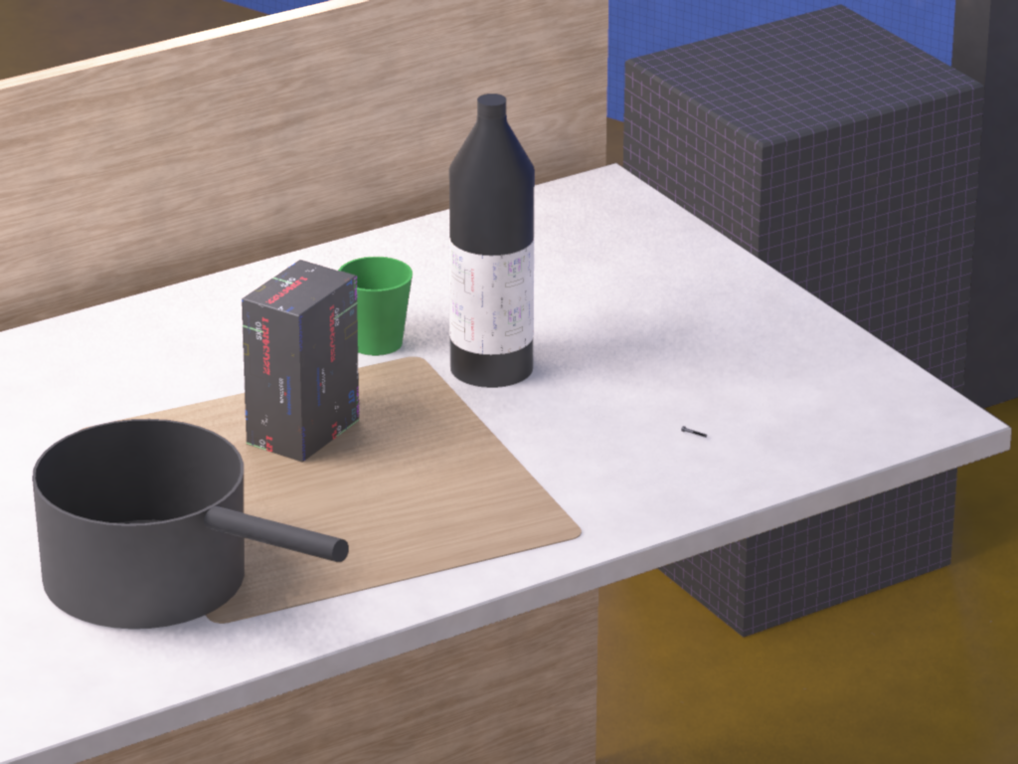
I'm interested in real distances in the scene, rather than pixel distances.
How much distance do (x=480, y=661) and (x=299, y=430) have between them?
38.19 inches

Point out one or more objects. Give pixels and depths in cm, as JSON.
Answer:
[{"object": "pot", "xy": [153, 554], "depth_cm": 347.9}, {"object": "cup", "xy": [381, 302], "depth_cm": 394.9}]

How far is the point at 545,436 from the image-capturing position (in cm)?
384.2

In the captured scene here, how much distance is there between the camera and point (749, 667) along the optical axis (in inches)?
199.98

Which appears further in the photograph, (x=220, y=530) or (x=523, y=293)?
(x=523, y=293)

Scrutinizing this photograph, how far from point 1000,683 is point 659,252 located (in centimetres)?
111.9

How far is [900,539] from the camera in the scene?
522.5 cm

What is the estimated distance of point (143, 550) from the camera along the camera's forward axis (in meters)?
3.475

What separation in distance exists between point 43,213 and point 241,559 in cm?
64.0

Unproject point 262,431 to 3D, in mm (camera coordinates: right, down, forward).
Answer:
(-249, 50, 3800)

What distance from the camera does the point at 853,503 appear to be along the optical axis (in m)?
5.144

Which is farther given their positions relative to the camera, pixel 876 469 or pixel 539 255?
pixel 539 255

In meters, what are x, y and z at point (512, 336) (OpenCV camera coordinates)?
(0.004, -0.047, 3.907)

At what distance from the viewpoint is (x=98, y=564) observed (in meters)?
3.488

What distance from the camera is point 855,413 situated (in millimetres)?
3885

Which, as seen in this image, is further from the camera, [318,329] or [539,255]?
[539,255]

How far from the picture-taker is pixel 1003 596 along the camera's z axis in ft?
17.183

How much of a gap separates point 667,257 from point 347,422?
0.521 meters
